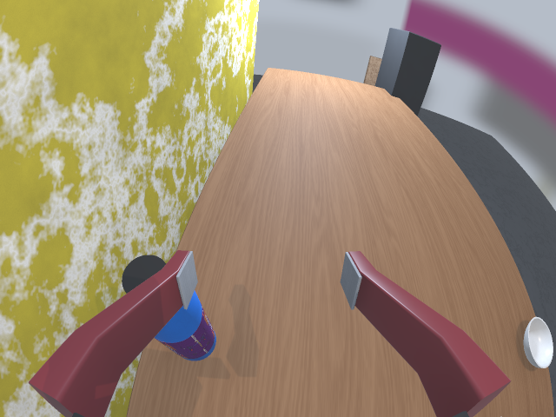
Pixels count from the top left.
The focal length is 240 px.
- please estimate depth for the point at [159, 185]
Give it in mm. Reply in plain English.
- Around 364 millimeters.
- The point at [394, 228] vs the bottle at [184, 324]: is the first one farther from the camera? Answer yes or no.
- Yes.
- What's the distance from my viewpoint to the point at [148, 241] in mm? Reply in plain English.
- Close to 347 millimeters.
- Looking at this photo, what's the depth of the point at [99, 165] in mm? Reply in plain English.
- Maybe 208 millimeters.
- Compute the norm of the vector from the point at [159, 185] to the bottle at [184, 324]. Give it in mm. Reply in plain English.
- roughly 285 millimeters
